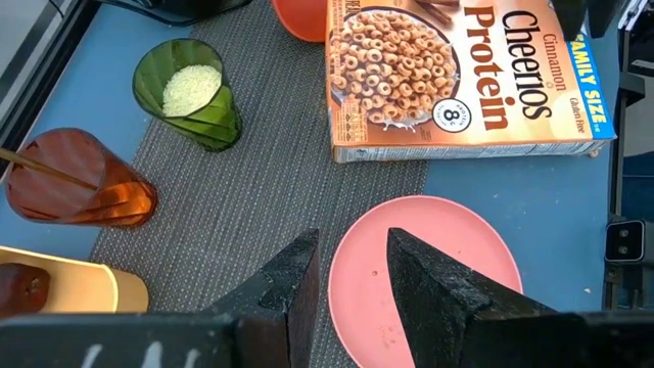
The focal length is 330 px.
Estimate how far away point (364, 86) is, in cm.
36.2
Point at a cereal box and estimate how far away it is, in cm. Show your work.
Pixel: (462, 82)
Endpoints: (328, 81), (596, 72)
Apparent span = sqrt((596 - 328)^2 + (81 - 72)^2) = 268 px
True span ≈ 29.7 cm
Distance = focal length * true span / apparent span = 330 * 29.7 / 268 = 36.6 cm
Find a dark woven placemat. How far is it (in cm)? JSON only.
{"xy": [243, 195], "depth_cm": 39.3}
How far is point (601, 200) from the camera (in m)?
0.379
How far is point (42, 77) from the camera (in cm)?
42.9
